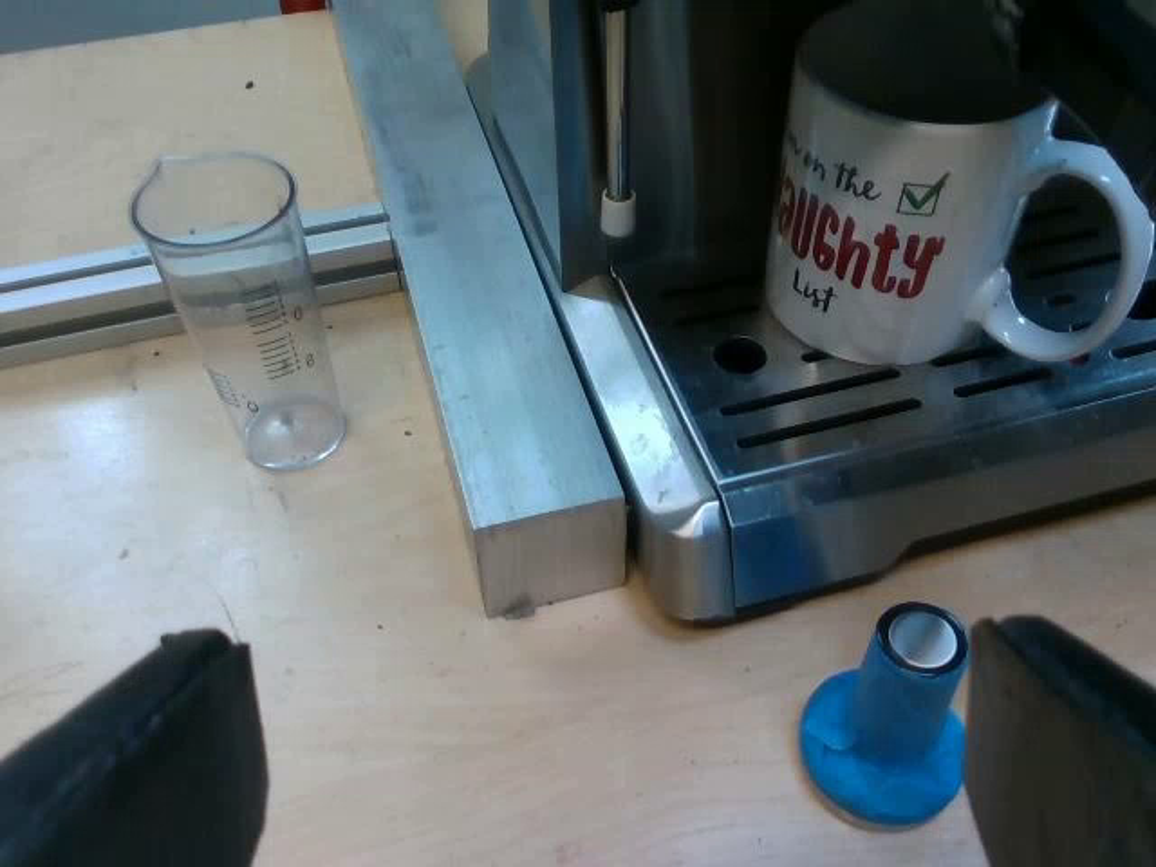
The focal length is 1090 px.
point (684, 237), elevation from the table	0.066m
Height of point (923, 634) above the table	0.069m
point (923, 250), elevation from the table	0.108m
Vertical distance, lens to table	0.324m
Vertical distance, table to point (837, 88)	0.149m
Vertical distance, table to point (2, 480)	0.000m
